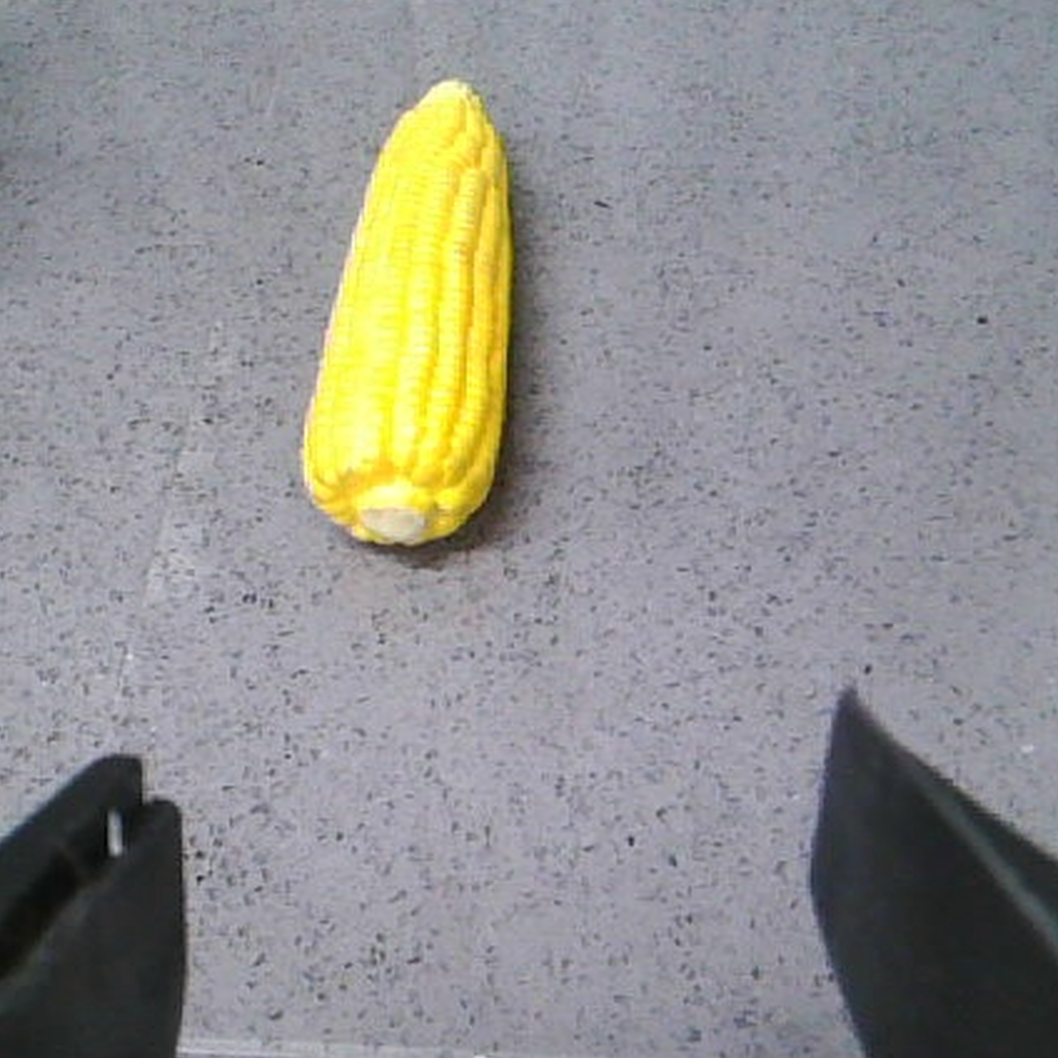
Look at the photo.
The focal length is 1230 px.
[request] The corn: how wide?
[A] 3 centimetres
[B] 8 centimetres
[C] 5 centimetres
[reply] C
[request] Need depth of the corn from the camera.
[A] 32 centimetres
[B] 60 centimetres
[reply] A
